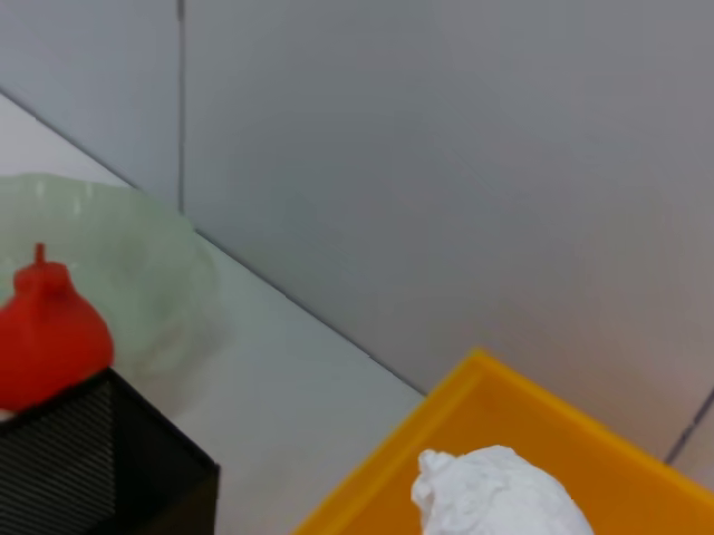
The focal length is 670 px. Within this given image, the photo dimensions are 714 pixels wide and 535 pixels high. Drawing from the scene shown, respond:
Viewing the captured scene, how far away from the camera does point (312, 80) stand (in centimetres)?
42.1

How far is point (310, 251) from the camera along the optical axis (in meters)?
0.484

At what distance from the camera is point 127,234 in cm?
48.8

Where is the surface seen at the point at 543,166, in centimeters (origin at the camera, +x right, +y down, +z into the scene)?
(9.1, -5.2, 34.4)

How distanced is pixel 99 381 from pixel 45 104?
46.9cm

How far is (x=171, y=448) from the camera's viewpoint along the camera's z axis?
0.271 metres

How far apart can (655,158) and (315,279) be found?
0.257 metres

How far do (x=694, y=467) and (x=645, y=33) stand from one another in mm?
220

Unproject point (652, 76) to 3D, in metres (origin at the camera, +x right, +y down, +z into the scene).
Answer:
(0.124, -0.083, 0.295)

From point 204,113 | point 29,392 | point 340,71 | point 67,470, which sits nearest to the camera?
point 67,470

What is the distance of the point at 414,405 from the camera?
0.451 meters

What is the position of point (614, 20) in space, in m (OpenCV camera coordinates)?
(0.108, -0.108, 0.296)

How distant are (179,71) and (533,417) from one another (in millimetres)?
356

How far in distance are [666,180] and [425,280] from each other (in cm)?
16.0

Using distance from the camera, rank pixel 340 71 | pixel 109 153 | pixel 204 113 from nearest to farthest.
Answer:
pixel 340 71 < pixel 204 113 < pixel 109 153

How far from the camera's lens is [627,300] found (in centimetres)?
34.3

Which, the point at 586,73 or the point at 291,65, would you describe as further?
the point at 291,65

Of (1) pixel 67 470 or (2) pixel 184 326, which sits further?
(2) pixel 184 326

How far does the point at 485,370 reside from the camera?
0.309 meters

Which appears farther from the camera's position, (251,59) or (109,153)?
(109,153)

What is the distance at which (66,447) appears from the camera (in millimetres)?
286

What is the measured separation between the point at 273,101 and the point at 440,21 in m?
0.143

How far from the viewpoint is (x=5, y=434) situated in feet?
0.838
